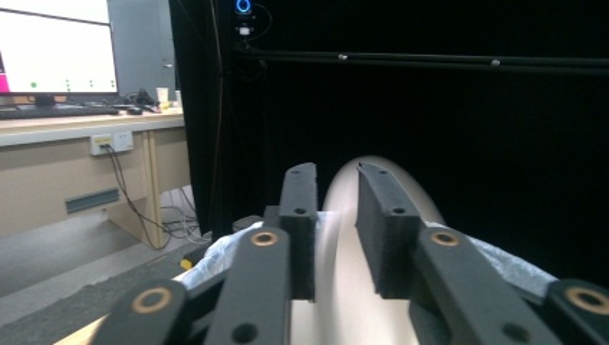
Input: How far into the scene is the surface at (x=85, y=118), counting from the camera in meters? Answer in a sentence.
Output: The surface at (x=85, y=118) appears at a camera distance of 1.4 meters.
Input: I'd like the distance from the camera to the surface at (x=308, y=117). In meters, please. Answer in a sentence.
Output: From the lens, the surface at (x=308, y=117) is about 1.4 meters away.
Input: What's the range from the camera to the surface at (x=355, y=19) in meters? Answer in a sentence.
Output: The surface at (x=355, y=19) sits 1.1 meters from the camera.
